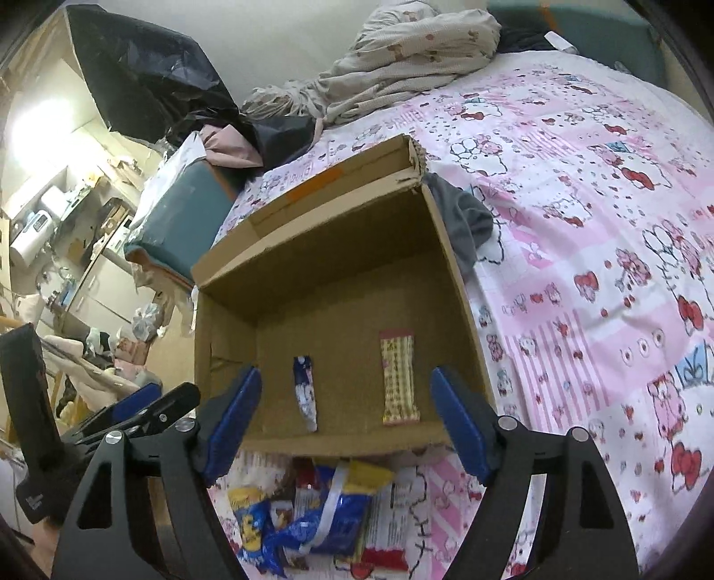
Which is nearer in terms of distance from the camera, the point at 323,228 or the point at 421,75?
the point at 323,228

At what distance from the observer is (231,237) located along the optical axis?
1.279 ft

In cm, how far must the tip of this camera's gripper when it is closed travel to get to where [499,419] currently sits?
7.5

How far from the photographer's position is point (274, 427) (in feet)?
1.004

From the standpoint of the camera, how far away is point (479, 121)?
1.337 feet

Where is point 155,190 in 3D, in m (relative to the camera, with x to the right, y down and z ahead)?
(-0.711, -0.397, 0.791)

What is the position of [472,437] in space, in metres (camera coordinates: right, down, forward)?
(0.039, 0.043, 0.070)

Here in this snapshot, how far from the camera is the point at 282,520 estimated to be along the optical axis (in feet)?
0.656

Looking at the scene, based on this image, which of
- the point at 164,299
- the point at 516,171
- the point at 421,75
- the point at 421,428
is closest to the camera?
the point at 421,428

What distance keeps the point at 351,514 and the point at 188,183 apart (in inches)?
33.13

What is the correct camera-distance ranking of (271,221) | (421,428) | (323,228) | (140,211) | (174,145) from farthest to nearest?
(174,145)
(140,211)
(271,221)
(323,228)
(421,428)

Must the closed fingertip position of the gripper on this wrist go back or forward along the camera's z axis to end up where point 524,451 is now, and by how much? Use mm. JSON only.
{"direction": "back", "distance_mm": 72}

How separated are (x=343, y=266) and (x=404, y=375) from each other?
0.132 m

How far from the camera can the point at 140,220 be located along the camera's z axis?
759 mm

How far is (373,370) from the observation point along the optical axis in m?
0.272

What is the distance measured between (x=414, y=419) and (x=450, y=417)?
0.532ft

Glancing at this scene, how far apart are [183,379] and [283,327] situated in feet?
4.487

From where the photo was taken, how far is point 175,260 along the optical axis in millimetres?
546

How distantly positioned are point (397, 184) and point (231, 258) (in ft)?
0.871

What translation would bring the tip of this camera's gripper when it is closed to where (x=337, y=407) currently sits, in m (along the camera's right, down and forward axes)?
(-0.010, 0.080, 0.145)

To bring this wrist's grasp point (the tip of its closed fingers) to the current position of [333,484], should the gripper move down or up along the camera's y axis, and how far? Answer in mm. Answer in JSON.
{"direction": "down", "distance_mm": 115}

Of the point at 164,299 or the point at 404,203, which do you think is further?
the point at 164,299

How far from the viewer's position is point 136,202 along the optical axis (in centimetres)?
220.1

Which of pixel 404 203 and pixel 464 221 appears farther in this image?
pixel 464 221

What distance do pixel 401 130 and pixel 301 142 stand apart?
0.415 metres

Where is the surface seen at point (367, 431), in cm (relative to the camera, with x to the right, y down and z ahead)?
(2.2, 13.3, 24.9)

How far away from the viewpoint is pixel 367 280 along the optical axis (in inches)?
12.14
